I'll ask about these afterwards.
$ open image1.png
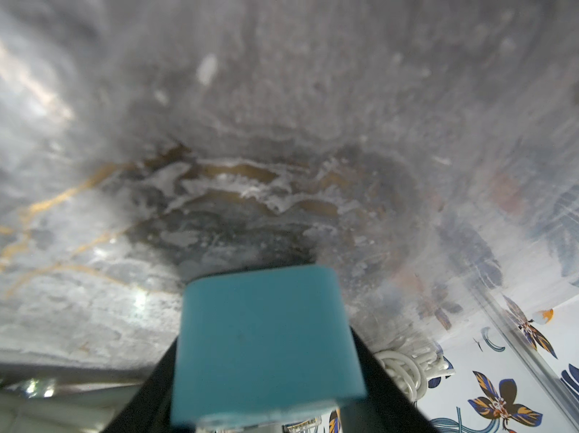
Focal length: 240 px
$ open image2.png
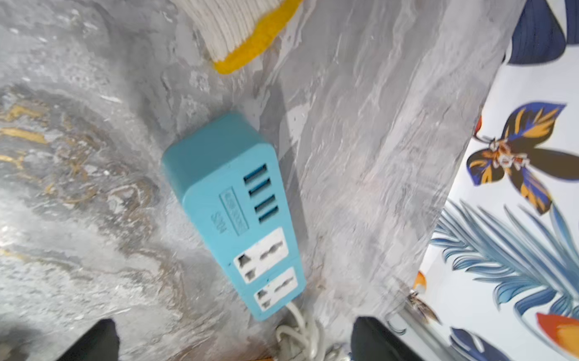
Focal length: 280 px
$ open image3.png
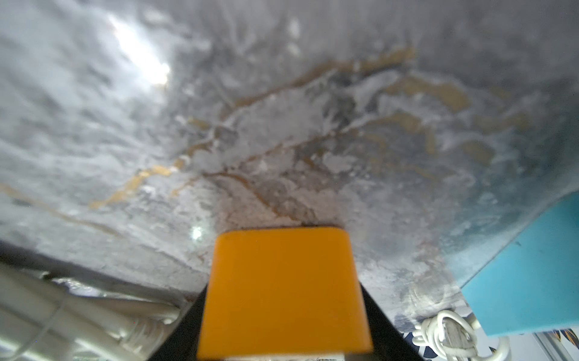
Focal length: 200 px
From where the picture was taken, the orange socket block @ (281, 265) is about 63 mm away.
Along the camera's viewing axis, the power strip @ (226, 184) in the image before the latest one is 122 mm out.
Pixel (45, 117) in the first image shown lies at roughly 31 mm from the camera.
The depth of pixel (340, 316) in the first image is 71 mm.
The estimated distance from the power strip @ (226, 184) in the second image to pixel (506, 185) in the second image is 385 mm.
